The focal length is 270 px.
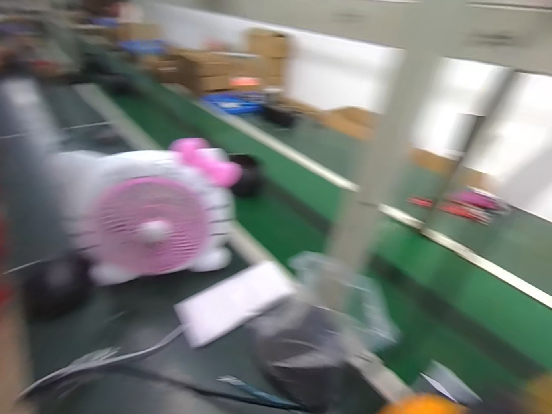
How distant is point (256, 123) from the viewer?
4.709ft

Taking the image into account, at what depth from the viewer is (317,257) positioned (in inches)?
16.64

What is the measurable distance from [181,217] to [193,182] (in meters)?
0.07

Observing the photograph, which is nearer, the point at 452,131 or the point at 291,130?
the point at 452,131

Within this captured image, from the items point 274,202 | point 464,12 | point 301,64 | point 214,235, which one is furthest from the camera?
point 301,64

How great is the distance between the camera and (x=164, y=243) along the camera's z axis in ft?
1.63

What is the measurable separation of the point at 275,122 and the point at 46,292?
1226mm

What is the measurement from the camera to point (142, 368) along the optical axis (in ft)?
1.39

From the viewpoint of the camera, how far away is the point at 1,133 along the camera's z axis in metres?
1.39

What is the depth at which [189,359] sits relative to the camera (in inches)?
17.29

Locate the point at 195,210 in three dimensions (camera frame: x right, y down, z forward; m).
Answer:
(-0.147, 0.007, 0.488)

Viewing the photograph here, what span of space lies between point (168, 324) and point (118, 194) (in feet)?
1.06

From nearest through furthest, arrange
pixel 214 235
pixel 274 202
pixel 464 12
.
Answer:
pixel 464 12 < pixel 214 235 < pixel 274 202

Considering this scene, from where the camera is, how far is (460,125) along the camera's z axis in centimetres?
104.8

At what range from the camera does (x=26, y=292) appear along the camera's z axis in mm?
474

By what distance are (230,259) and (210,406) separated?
0.27 meters

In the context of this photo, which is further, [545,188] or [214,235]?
[545,188]

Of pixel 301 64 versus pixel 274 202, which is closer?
pixel 274 202

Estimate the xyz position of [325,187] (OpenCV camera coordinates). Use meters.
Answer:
(0.173, -0.067, 0.936)

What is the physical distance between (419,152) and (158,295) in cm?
110.1

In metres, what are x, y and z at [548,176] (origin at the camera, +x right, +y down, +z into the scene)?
(1.506, -0.169, 1.488)

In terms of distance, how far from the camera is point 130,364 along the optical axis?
42.1 centimetres

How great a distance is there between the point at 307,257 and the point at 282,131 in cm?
116.1
